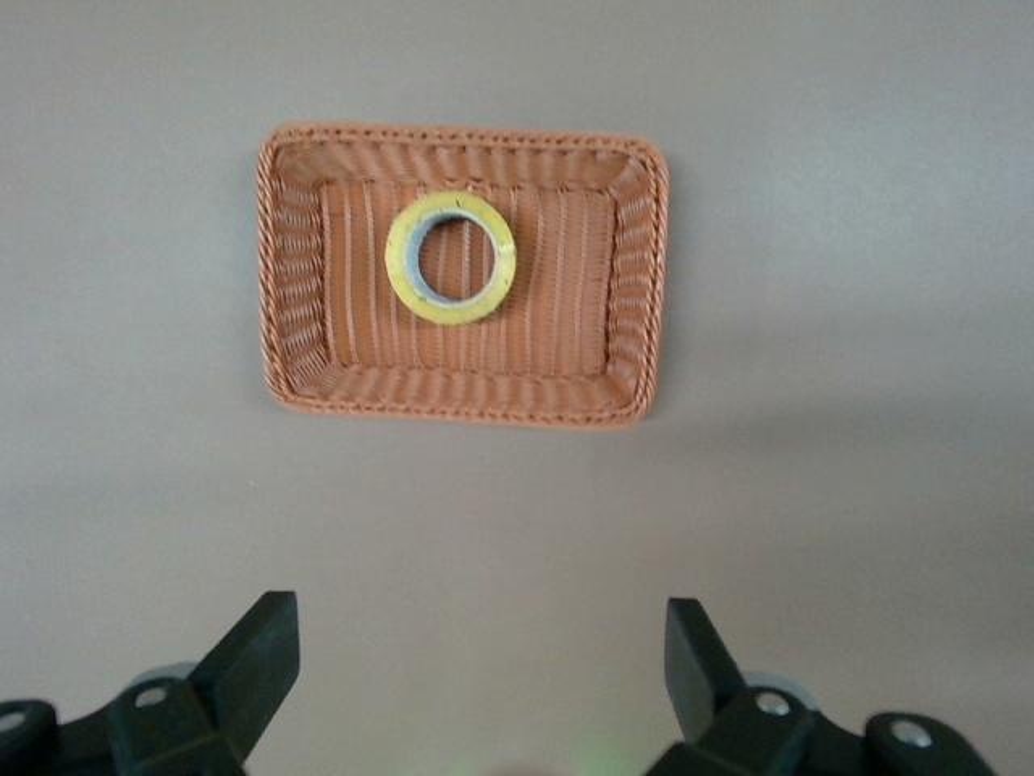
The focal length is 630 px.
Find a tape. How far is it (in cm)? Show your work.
Pixel: (443, 206)
Endpoints: (449, 191), (449, 324)
Size in the image = 324 - 191 = 133 px
True size: about 11.1 cm
Depth = focal length * true size / size in the image = 630 * 11.1 / 133 = 52.6 cm
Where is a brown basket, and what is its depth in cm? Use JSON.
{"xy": [566, 356], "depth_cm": 59.9}
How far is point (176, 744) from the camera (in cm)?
9.5
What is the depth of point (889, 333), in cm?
59.5
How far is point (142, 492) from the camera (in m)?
0.642
